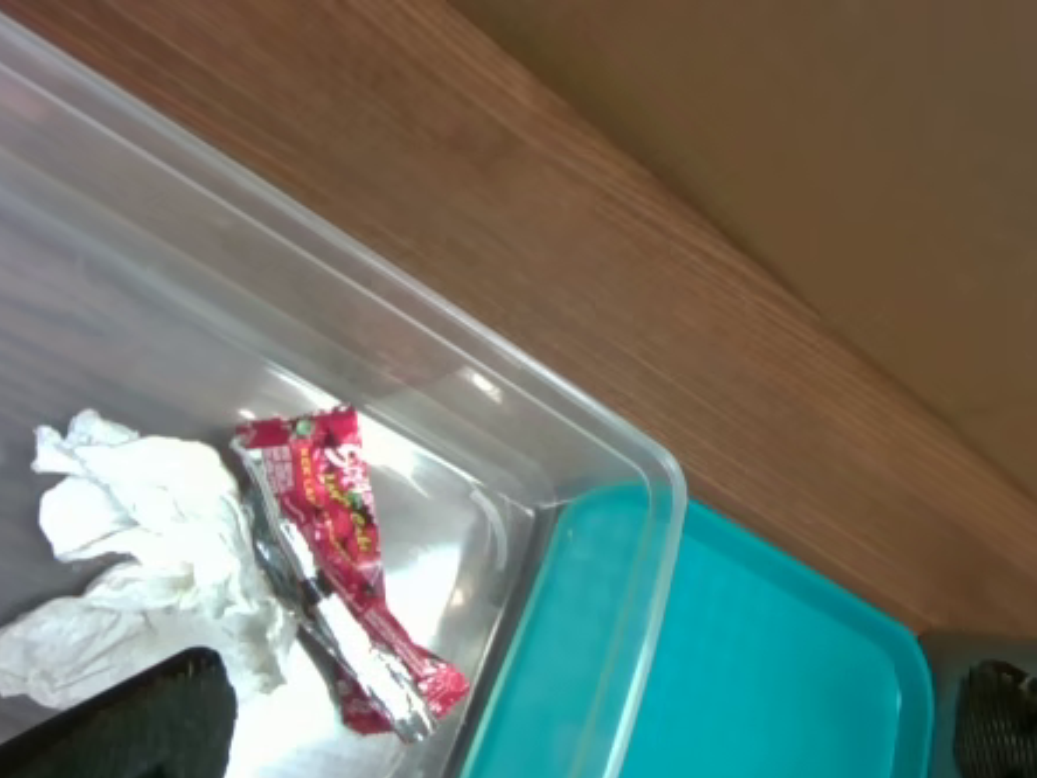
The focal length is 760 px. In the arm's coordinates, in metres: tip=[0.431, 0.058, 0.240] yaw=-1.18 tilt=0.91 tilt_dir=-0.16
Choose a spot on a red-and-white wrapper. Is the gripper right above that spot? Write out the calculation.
Red-and-white wrapper: pixel (400, 688)
Spot straight below the gripper: (247, 654)
Error right in the picture ≈ 0.051 m
Error up in the picture ≈ -0.011 m
Picture right, in the arm's axes = (cos(yaw), sin(yaw)) = (cos(-1.18), sin(-1.18)) = (0.381, -0.925)
Picture up, in the arm's axes = (-sin(yaw), cos(yaw)) = (0.925, 0.381)
Move = error right × picture right + error up × picture up = 0.051 × (0.381, -0.925) + (-0.011) × (0.925, 0.381) = (0.009, -0.051) m
Target = tip + move = (0.431, 0.058) + (0.009, -0.051) = (0.440, 0.007) m
Length of the move = √(0.009² + (-0.051)²) = 0.052 m
Lined up (within 0.02 m)? 0.052 ≥ 0.02, so no
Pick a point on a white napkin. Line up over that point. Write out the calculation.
White napkin: pixel (141, 503)
Spot straight below the gripper: (247, 654)
Error right in the picture ≈ -0.042 m
Error up in the picture ≈ 0.051 m
Picture right, in the arm's axes = (cos(yaw), sin(yaw)) = (cos(-1.18), sin(-1.18)) = (0.381, -0.925)
Picture up, in the arm's axes = (-sin(yaw), cos(yaw)) = (0.925, 0.381)
Move = error right × picture right + error up × picture up = -0.042 × (0.381, -0.925) + 0.051 × (0.925, 0.381) = (0.031, 0.058) m
Target = tip + move = (0.431, 0.058) + (0.031, 0.058) = (0.462, 0.116) m
Length of the move = √(0.031² + 0.058²) = 0.066 m
Lined up before the move (within 0.02 m)? 0.066 ≥ 0.02, so no
